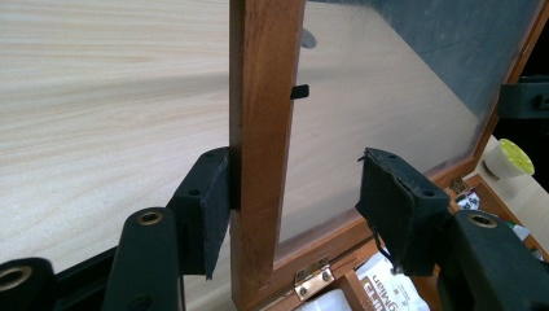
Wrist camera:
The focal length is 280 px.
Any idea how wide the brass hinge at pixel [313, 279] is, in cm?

1.2 centimeters

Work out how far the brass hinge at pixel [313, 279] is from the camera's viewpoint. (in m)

0.140 meters

